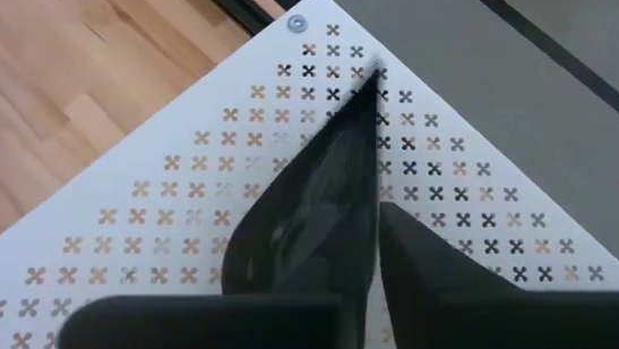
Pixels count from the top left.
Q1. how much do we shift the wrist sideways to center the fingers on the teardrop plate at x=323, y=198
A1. 0.7 inches left

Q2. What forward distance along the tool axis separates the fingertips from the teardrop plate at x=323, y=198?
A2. Approximately 1.2 inches

